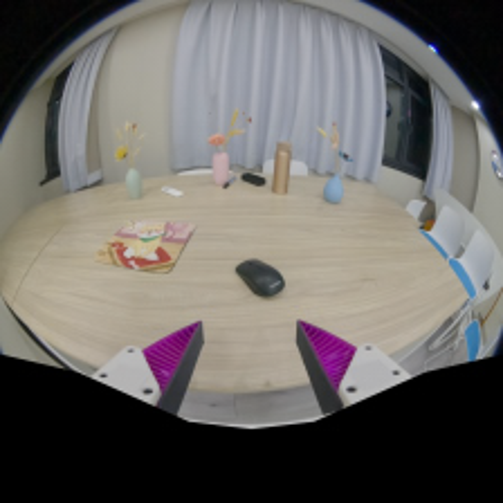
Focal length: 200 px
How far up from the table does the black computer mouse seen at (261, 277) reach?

It's 3.2 cm tall.

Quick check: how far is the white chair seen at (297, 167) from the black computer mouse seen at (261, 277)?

approx 125.8 cm

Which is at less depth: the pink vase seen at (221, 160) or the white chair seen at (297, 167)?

The pink vase sits closer.

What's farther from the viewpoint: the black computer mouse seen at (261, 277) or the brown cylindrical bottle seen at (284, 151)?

The brown cylindrical bottle lies farther out.

